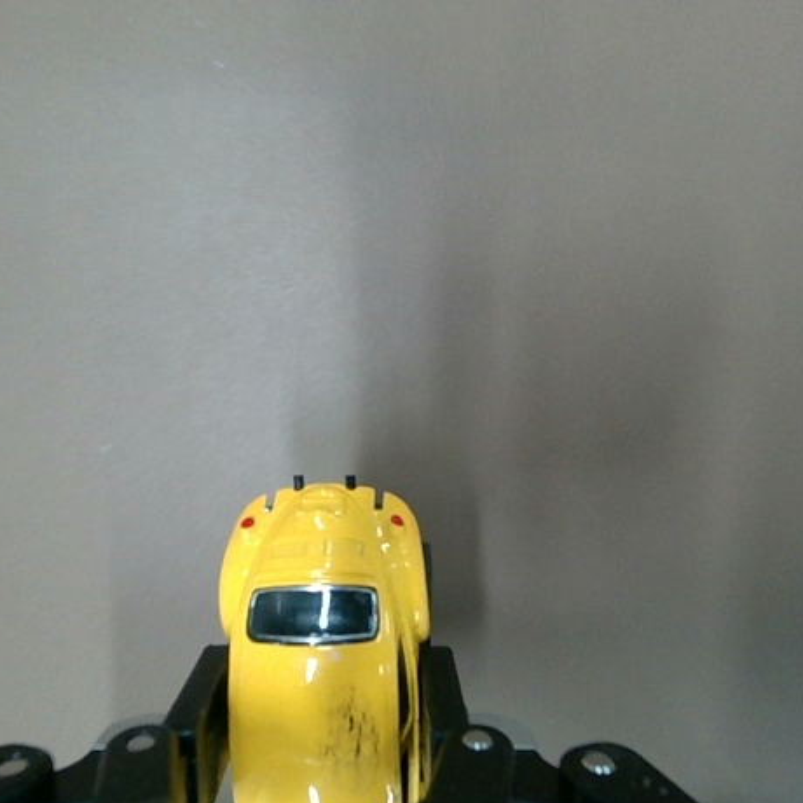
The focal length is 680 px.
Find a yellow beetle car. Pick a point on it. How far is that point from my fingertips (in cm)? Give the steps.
Where the fingertips would meet: at (326, 682), depth ≈ 16.4 cm
Yellow beetle car: at (322, 576), depth ≈ 13.6 cm
Forward = object depth - fingertip depth = 13.6 - 16.4 = -2.8 cm
Right of the fingertips ≈ 0.1 cm
Down from the fingertips ≈ -3.2 cm
Straight-line distance = √(forward² + right² + down²) = √((-2.8)² + 0.1² + (-3.2)²) = 4.3 cm
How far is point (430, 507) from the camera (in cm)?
26.8
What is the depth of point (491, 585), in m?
0.272
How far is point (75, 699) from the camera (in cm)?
28.1
